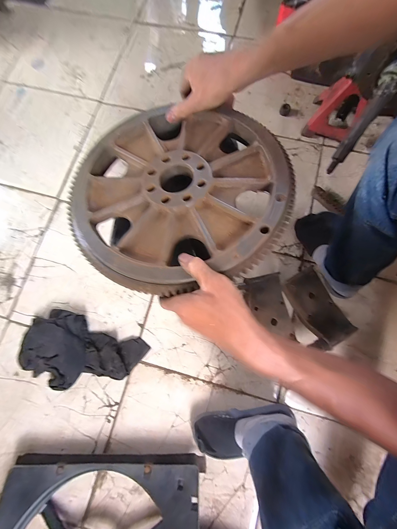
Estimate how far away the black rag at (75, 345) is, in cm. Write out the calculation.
Endpoints: (25, 332), (128, 374)
Real span ≈ 30.9 cm
Span in pixels = √((128 − 25)² + (374 − 332)²) = 111 px
Focal length ≈ 210 px
Distance = focal length × real span / span in pixels = 210 × 30.9 / 111 = 58.5 cm
